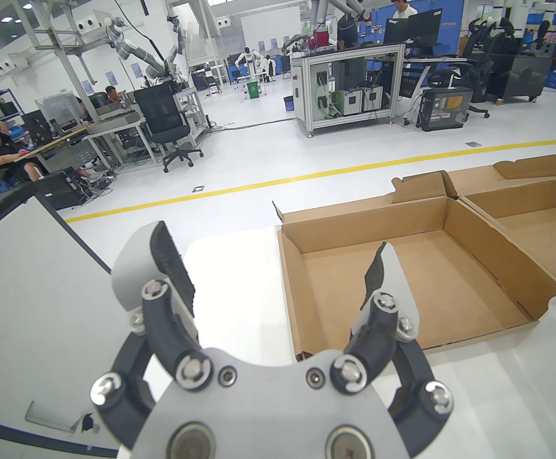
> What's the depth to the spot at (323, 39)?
2381 mm or so.
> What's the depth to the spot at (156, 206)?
2171 mm or so.
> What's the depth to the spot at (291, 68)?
2818 mm or so.
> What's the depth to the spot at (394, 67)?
2402 mm or so.
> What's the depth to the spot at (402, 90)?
2679 mm or so.
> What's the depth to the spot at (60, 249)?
430 mm or so.
